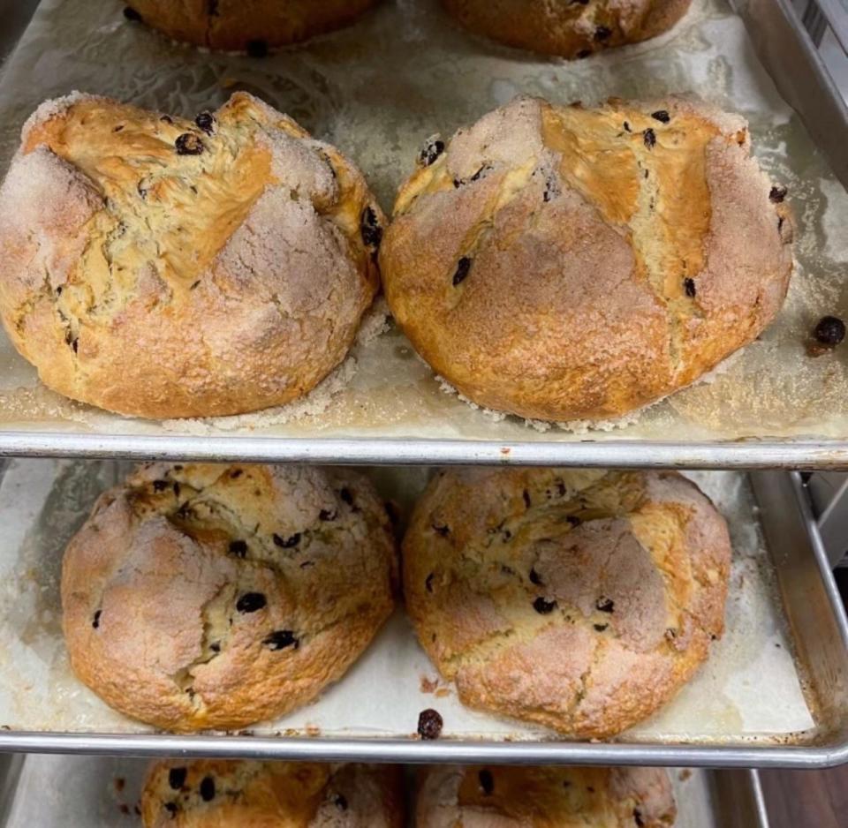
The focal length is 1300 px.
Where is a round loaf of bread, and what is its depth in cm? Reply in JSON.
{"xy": [586, 253], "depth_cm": 56.7}
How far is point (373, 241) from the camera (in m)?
0.63
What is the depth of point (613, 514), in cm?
74.4
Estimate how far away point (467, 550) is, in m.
0.75
